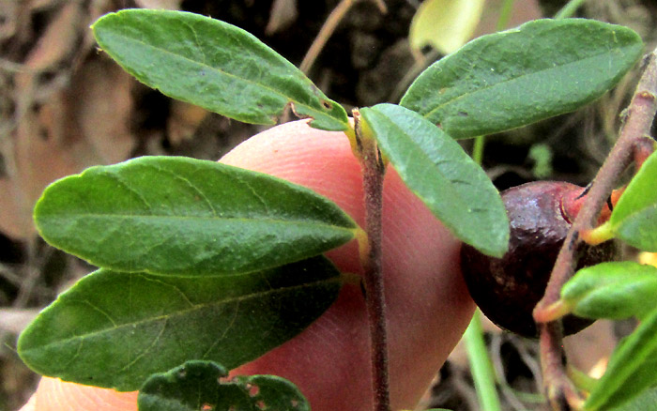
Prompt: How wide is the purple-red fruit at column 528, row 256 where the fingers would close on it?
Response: 1.3 cm.

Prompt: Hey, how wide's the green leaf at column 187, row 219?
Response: 0.9 cm.

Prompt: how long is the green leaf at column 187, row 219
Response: 2.5 cm.

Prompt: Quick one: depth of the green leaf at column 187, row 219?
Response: 7.2 cm.

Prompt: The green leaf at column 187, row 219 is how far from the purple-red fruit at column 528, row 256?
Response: 3.0 cm.

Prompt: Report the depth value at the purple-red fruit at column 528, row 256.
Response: 8.1 cm.

